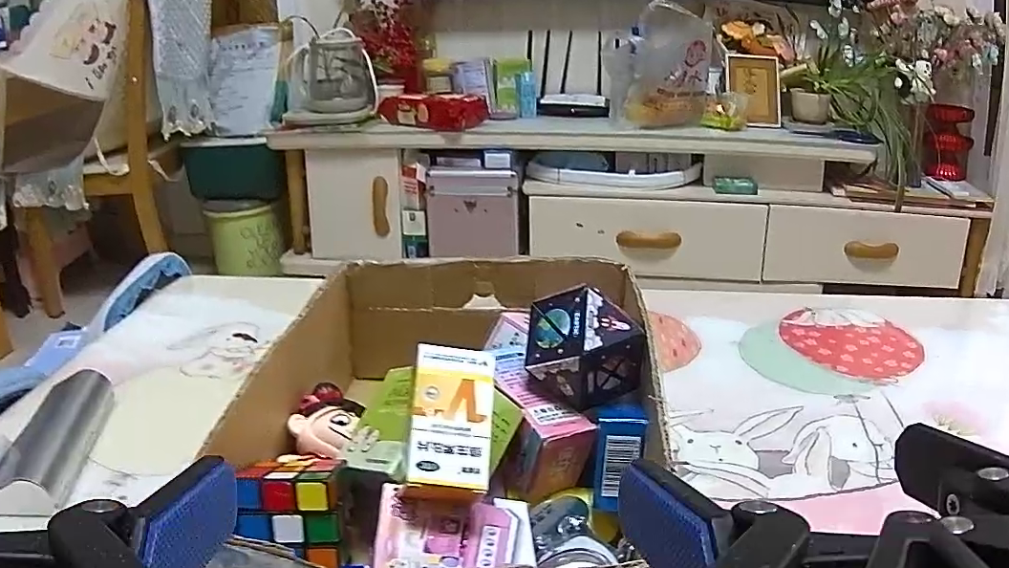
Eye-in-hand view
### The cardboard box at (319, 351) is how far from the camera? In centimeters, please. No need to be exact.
Close to 45 cm.

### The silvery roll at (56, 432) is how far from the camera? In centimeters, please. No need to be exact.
Close to 42 cm.

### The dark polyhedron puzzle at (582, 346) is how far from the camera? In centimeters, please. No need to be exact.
Close to 35 cm.

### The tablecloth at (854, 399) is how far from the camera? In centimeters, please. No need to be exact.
Close to 47 cm.

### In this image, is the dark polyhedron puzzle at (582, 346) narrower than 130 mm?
Yep.

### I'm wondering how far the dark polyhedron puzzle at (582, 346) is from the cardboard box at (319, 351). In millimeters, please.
Roughly 178 mm in a straight line.

